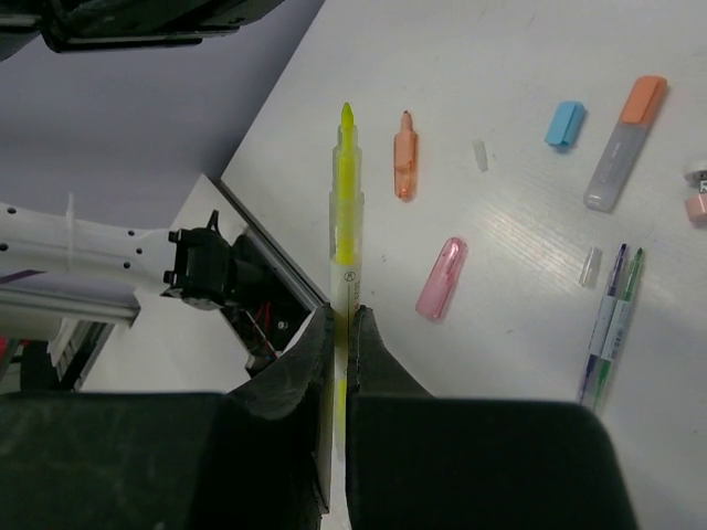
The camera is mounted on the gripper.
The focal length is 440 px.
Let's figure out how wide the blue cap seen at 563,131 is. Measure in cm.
2.3

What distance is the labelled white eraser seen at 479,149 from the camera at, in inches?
17.8

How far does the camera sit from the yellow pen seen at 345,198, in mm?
120

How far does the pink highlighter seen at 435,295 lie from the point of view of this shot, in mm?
433

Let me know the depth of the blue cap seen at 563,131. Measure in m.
0.387

